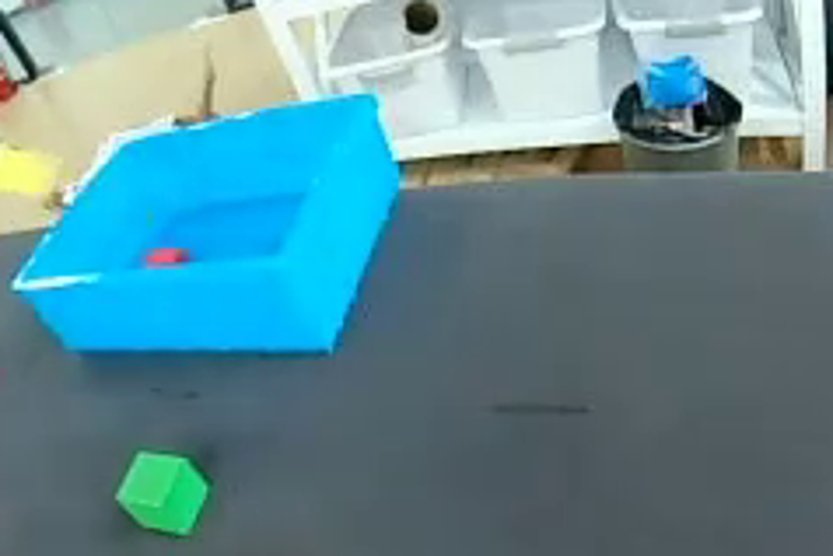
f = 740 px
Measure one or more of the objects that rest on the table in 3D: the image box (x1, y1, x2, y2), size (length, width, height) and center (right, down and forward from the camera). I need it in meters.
1. green cube: [116, 451, 210, 535], [0.035, 0.033, 0.027], [-0.123, 0.110, 0.344] m

